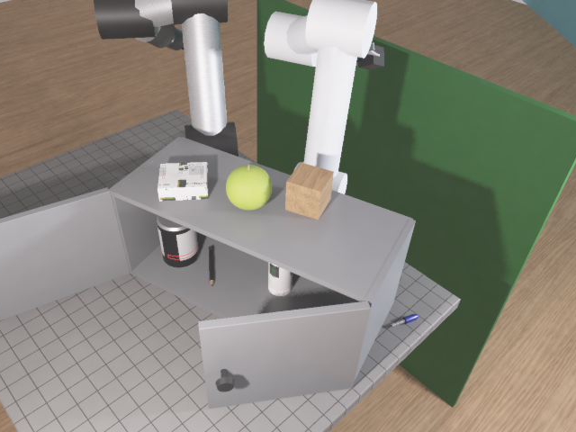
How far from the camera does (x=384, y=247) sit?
0.822m

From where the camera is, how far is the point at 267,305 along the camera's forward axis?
38.69 inches

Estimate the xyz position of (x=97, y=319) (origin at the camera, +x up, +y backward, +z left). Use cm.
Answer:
(-19.2, -95.7, 35.4)

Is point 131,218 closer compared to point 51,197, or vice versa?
point 131,218

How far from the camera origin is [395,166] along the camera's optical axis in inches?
57.15

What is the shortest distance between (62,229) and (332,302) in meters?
0.510

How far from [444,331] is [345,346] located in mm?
934

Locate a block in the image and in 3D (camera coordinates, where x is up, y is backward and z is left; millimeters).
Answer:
(373,59), at (353, -1168, -193)

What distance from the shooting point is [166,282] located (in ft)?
3.335

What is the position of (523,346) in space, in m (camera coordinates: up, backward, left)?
(-0.492, -1.945, -0.884)

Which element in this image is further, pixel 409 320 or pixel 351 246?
pixel 409 320

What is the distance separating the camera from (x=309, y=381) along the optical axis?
2.719 feet

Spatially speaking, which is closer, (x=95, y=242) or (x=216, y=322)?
(x=216, y=322)

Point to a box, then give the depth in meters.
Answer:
(183, 181), 0.885 meters

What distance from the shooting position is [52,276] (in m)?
0.945

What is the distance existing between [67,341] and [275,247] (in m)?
0.428

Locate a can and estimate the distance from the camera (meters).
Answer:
[177, 243], 0.995 meters

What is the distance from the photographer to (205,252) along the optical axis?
108.2cm

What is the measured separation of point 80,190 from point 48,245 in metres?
0.364

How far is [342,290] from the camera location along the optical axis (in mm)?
755
